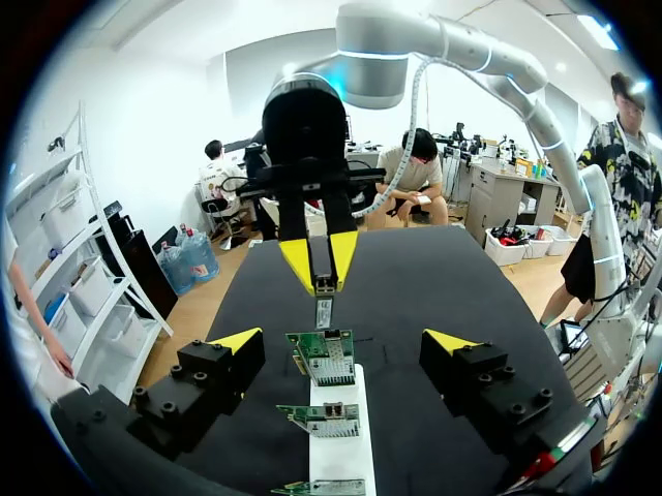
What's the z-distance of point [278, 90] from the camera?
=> ~0.127 m.
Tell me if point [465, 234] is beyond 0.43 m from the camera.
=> Yes.
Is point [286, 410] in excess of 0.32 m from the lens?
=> No.
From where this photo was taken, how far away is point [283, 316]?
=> ~0.412 m.
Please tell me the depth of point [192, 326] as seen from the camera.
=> ~1.296 m.
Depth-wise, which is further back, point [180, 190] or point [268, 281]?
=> Point [180, 190].
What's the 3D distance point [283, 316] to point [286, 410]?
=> ~0.280 m.
